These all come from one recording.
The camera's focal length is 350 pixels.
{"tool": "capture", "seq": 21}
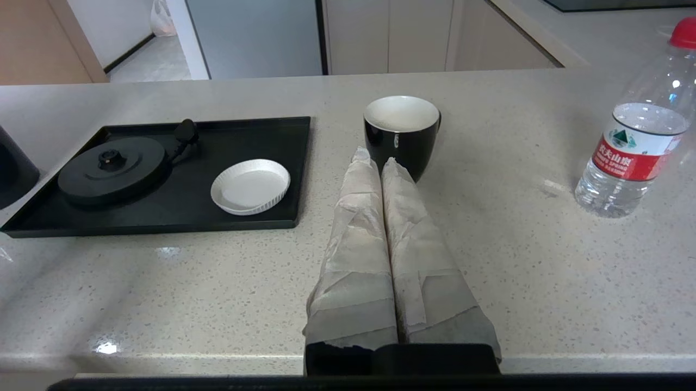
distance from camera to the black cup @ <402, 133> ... 38.4 cm.
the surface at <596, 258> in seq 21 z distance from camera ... 36.6 cm.
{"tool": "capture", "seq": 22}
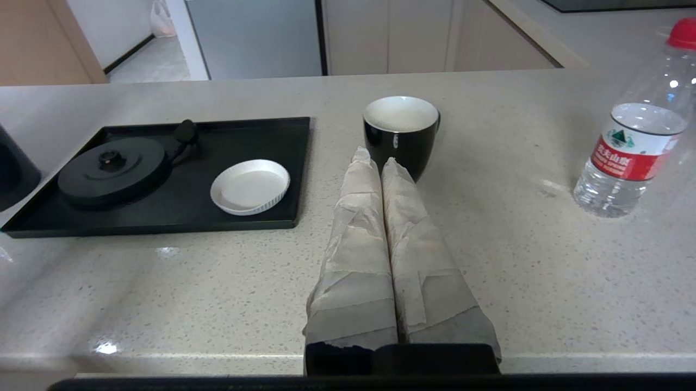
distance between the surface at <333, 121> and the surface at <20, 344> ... 46.4 cm.
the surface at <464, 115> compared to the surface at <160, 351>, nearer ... The surface at <160, 351>.
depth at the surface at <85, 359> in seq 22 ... 31.1 cm.
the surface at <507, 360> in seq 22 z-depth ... 29.9 cm.
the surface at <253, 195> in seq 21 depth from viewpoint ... 45.4 cm.
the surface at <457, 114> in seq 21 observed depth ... 58.7 cm.
